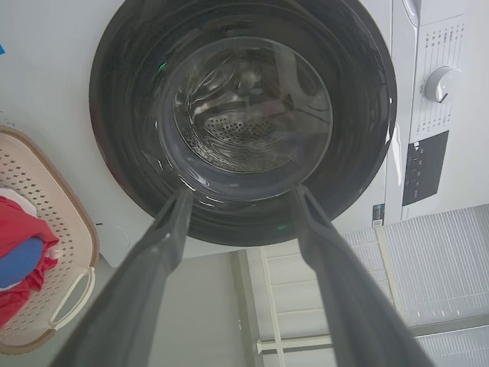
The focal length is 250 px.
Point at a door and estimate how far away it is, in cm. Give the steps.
Position in the image: (120, 102)
Opposite edges: (92, 123), (394, 123)
Apparent size = 394 - 92 = 302 px
True size: about 49.1 cm
Depth = focal length * true size / apparent size = 250 * 49.1 / 302 = 40.6 cm
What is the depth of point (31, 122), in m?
0.438
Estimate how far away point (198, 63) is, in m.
0.404
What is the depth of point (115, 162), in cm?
44.2
